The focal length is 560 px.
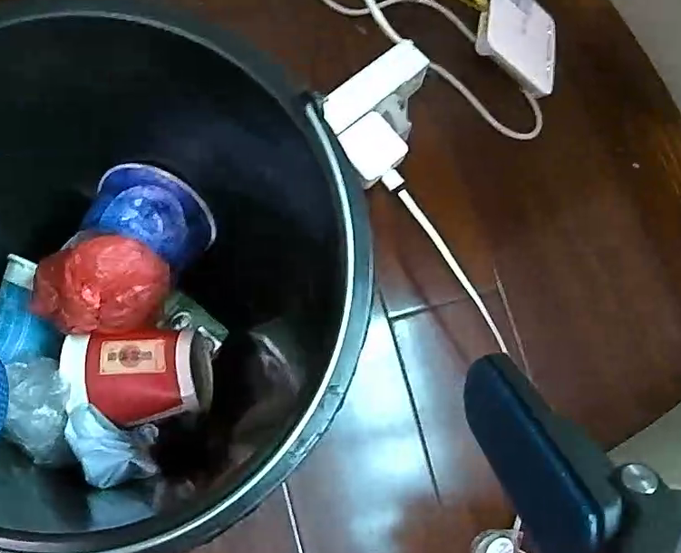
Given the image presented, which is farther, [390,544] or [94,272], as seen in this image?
[390,544]

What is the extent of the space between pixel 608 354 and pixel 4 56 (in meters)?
0.581

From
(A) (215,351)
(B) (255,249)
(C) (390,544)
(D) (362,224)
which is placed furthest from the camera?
(C) (390,544)

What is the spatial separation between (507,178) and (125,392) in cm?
43.2

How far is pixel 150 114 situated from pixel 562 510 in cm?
27.8

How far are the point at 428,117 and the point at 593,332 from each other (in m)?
0.284

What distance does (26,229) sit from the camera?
13.27 inches

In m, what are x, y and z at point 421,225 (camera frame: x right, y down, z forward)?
(0.076, -0.046, 0.516)

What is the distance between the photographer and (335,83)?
1.782 ft

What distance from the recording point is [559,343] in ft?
1.720

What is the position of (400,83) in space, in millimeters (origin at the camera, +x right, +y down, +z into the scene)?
(57, -169, 476)

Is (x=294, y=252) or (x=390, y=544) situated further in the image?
(x=390, y=544)

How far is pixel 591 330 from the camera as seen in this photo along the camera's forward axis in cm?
54.0

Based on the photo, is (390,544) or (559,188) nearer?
(390,544)

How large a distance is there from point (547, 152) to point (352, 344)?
0.486 metres

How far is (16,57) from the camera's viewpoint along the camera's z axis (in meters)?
0.218

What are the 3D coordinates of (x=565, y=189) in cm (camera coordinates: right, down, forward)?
(25.6, -8.9, 58.7)

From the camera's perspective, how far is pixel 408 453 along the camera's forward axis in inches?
17.64

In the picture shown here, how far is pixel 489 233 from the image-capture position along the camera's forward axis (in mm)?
537

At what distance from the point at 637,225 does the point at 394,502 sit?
0.427m

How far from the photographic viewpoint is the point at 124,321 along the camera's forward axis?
0.301 meters

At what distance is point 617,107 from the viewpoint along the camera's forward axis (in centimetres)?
66.4

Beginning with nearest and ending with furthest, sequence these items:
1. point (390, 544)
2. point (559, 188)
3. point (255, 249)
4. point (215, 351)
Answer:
1. point (255, 249)
2. point (215, 351)
3. point (390, 544)
4. point (559, 188)
